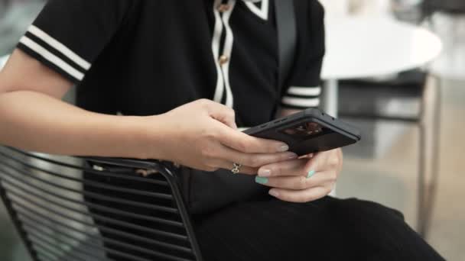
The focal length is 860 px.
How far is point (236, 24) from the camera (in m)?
1.286
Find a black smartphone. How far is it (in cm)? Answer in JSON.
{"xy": [308, 131], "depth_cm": 108.4}
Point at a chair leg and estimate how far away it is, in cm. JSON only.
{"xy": [428, 153], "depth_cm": 275.6}
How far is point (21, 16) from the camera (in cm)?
190.8
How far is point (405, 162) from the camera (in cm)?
266.9
